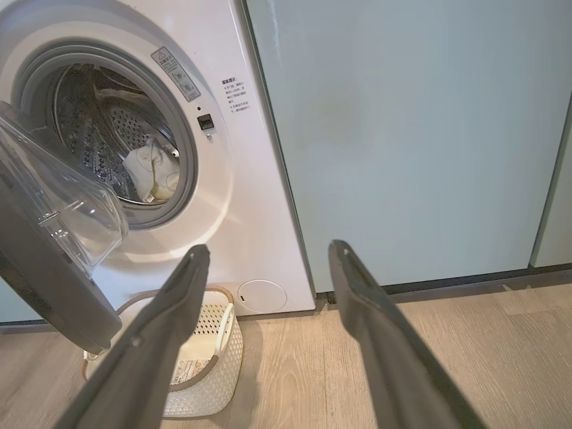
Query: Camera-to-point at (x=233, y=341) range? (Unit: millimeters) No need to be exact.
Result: 547 millimetres
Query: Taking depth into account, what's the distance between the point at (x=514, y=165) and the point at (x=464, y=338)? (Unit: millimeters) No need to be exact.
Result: 330 millimetres
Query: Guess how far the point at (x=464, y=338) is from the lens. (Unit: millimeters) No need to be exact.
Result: 564 millimetres
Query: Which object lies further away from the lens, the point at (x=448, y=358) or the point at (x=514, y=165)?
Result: the point at (x=448, y=358)
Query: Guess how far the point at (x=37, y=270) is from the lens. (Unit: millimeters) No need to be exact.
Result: 219 millimetres
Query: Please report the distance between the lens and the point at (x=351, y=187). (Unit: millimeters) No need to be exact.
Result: 481 millimetres
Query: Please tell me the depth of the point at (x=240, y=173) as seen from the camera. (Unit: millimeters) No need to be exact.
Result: 475 millimetres
